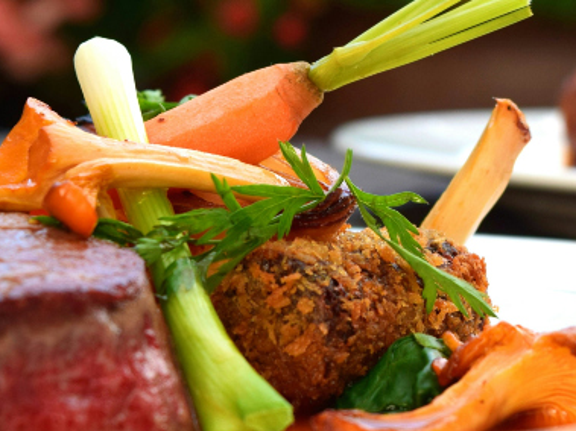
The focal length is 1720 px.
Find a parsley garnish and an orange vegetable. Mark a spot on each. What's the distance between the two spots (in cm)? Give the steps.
Parsley garnish: pixel (275, 220), depth ≈ 32.7 cm
Orange vegetable: pixel (98, 169), depth ≈ 30.1 cm
Difference across the image ≈ 2.9 cm
Depth difference = 32.7 - 30.1 = 2.6 cm
Straight-line distance = √(difference across the image² + depth difference²) = √(2.9² + 2.6²) = 3.9 cm
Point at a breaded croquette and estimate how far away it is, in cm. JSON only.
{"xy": [335, 310], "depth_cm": 32.4}
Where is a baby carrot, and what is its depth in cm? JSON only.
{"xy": [242, 114], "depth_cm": 34.1}
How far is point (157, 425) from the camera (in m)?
0.277
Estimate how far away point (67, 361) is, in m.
0.267
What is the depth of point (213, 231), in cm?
31.2
